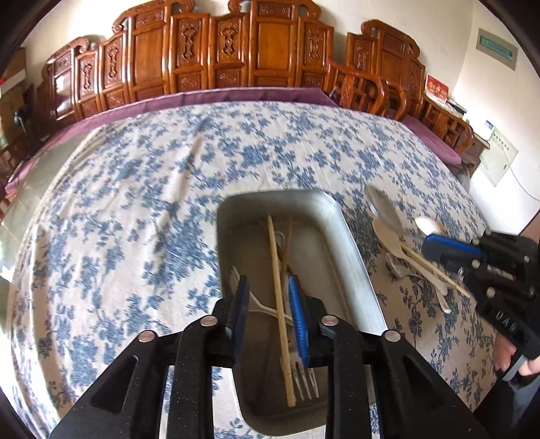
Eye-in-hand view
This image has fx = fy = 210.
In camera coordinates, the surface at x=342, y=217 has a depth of 194 mm.
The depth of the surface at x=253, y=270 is 209 mm.
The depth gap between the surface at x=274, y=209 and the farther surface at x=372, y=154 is 162 mm.
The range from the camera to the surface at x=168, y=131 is 376 mm.
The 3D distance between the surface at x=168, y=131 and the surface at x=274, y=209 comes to 332 mm.
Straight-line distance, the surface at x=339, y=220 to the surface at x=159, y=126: 448 mm.
